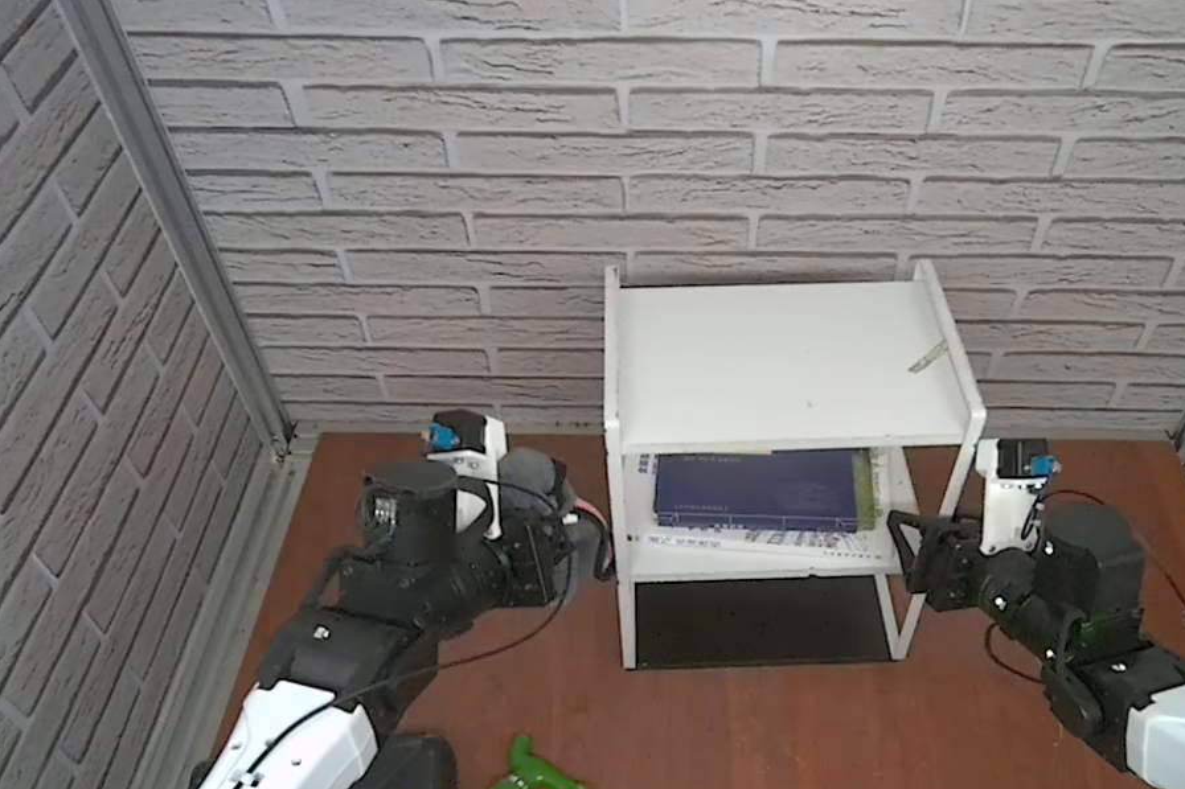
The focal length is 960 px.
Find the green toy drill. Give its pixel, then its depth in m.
(529, 772), 0.923 m
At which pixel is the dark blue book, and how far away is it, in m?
(769, 492), 0.896 m
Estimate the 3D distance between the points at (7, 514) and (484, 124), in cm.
54.9
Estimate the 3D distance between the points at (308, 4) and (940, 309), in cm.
62.5
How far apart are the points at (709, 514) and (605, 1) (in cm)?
46.9
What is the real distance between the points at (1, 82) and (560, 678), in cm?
70.0
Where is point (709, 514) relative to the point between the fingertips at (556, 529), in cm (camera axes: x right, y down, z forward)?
12.8, -1.3, 9.2
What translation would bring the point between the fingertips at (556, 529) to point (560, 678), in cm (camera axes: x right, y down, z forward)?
-2.5, 15.7, 21.6
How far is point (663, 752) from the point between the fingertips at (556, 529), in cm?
29.3
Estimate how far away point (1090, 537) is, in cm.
64.8
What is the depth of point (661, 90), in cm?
92.4
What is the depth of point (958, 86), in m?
0.92
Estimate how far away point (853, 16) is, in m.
0.87
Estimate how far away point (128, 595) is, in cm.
94.4
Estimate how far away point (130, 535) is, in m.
0.94
